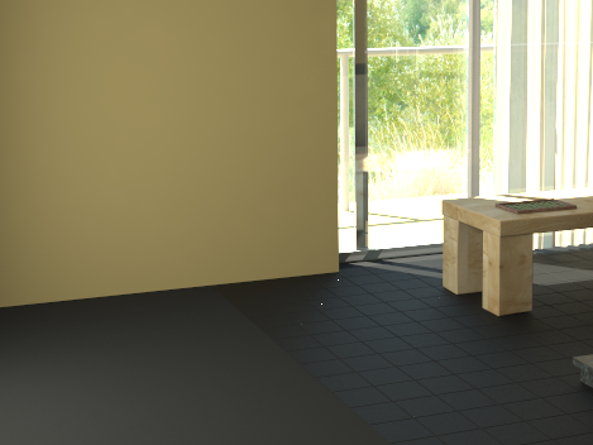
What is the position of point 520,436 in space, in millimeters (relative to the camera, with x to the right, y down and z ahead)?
(674, 641, 3443)

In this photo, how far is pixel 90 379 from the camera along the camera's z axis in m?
3.99

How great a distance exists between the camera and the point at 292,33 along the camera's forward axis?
5121mm

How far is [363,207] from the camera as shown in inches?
220

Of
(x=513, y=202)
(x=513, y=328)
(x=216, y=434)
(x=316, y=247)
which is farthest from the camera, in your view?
(x=316, y=247)

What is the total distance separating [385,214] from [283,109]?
84 centimetres

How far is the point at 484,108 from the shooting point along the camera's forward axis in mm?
5763

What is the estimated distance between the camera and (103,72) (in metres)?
4.86

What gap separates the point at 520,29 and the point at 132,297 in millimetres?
2289

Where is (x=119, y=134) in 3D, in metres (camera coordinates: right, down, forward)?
(-0.78, -0.39, 4.94)

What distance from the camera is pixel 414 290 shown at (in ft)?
16.7

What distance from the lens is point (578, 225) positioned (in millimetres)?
4717

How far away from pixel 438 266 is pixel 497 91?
91cm

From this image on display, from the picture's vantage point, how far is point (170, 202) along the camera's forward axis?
16.7 feet

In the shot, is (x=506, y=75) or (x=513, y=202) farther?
(x=506, y=75)

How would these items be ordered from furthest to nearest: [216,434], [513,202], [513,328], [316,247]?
[316,247]
[513,202]
[513,328]
[216,434]

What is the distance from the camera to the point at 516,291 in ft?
15.3

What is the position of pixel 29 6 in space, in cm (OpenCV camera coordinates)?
(-113, -91, 470)

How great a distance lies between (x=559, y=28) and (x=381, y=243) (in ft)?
4.61

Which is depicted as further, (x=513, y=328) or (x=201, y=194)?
(x=201, y=194)

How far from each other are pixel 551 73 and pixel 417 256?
3.75ft

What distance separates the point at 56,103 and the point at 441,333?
1899 millimetres

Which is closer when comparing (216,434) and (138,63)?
(216,434)
